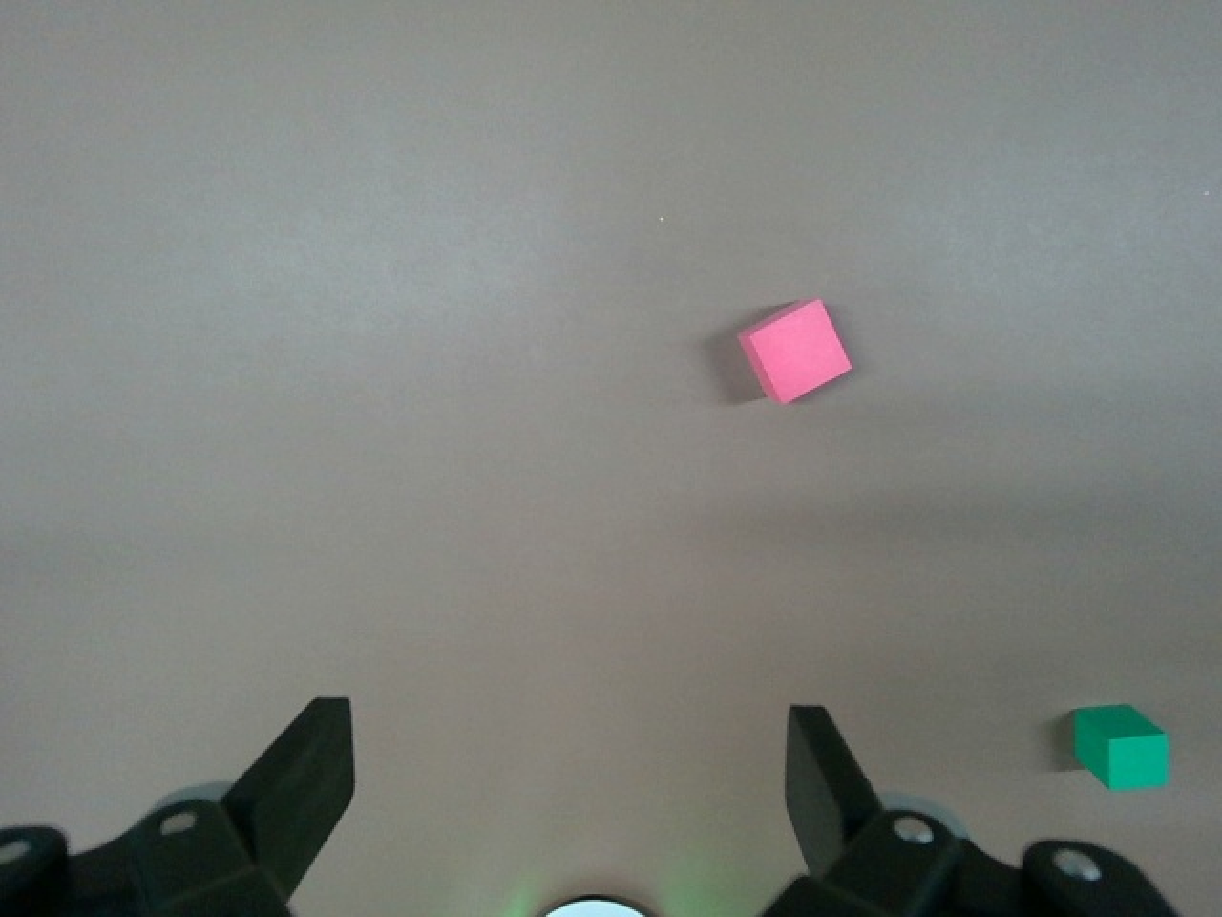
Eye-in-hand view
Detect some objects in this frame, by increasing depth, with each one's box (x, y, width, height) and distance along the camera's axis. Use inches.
1. pink cube: [739, 300, 113, 103]; 22.0 in
2. green cube: [1073, 705, 97, 86]; 24.5 in

